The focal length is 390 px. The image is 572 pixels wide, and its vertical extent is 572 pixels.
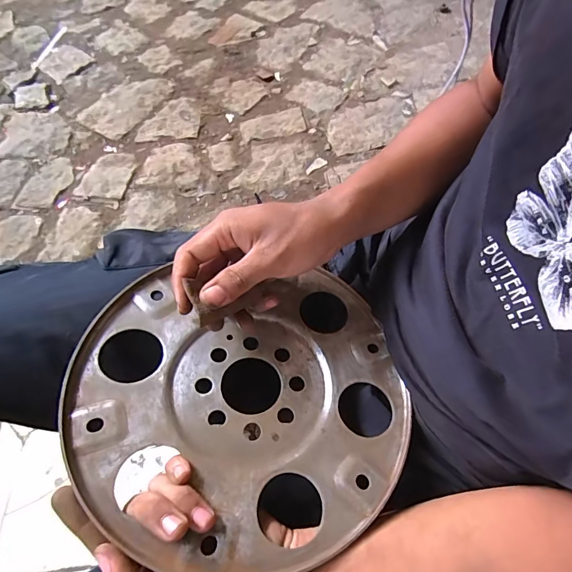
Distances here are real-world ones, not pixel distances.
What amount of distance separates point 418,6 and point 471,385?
56.15 inches

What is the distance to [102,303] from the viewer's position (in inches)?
13.48

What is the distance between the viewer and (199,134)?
1.169m

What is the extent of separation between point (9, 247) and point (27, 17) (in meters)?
1.019

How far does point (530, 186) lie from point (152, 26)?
1603mm

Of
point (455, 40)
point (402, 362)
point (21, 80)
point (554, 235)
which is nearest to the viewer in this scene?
point (554, 235)

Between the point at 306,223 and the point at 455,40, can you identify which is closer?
the point at 306,223

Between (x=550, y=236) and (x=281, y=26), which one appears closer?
(x=550, y=236)

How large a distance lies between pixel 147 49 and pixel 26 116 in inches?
17.33

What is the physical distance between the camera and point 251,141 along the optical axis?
1.105 meters

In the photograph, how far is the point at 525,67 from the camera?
0.235 metres

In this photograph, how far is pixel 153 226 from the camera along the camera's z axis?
1.026 meters

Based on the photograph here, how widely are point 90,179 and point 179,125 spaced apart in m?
0.290

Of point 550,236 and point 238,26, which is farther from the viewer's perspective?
point 238,26

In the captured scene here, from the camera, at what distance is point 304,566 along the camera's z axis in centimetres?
25.4

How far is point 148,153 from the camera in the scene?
1.137 m

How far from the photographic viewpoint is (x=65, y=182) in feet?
3.715

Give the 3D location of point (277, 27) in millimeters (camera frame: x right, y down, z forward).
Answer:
(-22, -848, 1337)

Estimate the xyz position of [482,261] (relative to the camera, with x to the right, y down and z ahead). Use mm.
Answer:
(150, -18, 288)

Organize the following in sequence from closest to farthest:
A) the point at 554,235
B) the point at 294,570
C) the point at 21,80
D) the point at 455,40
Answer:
the point at 554,235
the point at 294,570
the point at 455,40
the point at 21,80

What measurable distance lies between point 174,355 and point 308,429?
0.126 metres

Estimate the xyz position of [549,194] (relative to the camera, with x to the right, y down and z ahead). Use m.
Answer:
(0.158, -0.055, 0.225)

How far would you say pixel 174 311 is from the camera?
352 millimetres
